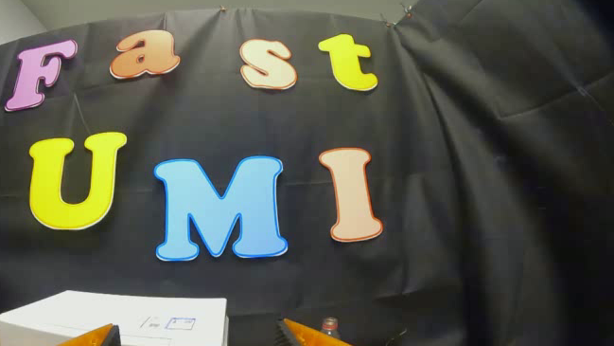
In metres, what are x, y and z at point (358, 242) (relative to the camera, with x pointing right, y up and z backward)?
(0.152, -0.211, -0.827)

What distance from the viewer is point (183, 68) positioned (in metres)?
0.848

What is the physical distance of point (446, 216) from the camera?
0.849 meters

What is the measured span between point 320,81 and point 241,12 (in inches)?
17.47

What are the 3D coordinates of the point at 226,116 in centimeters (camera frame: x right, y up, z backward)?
(-22.3, 18.8, -83.6)

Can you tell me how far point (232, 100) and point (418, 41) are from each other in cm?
73.7

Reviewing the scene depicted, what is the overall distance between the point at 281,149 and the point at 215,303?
1.632ft

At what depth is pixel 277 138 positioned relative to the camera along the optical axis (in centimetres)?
85.8

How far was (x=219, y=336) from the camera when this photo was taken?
383 mm

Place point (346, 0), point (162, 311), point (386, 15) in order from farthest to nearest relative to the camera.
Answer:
1. point (346, 0)
2. point (386, 15)
3. point (162, 311)

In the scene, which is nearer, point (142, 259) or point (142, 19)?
point (142, 259)

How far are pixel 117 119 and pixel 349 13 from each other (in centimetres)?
107.0

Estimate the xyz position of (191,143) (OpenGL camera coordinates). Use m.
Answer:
(-0.312, 0.096, -0.782)

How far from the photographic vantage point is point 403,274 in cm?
82.2

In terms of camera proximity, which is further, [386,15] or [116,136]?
[386,15]

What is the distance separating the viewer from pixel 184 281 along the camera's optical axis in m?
0.668

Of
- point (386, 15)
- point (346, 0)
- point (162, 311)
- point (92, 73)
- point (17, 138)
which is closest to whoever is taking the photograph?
point (162, 311)

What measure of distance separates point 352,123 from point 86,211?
0.829m

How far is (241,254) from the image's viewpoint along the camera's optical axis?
734 mm

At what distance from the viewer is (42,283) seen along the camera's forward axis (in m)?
0.524

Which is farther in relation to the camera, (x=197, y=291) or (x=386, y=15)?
(x=386, y=15)

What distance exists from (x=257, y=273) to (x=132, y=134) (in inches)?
22.06

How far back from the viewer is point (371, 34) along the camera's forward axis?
108.6 centimetres
